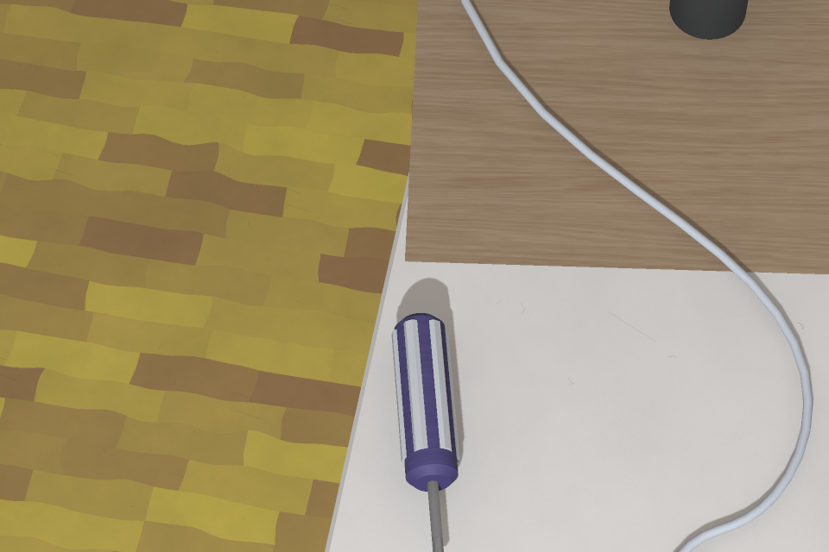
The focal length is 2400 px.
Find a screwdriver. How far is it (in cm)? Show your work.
Pixel: (426, 410)
Edge pixels: (399, 434), (457, 430)
Size in the image = √((457 − 399)² + (434 − 430)²) = 58 px
True size ≈ 2.2 cm
Depth = focal length × true size ÷ size in the image = 2400 × 2.2 ÷ 58 = 91.0 cm
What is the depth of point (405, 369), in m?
0.940
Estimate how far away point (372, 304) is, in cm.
183.0
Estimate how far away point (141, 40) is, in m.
1.966
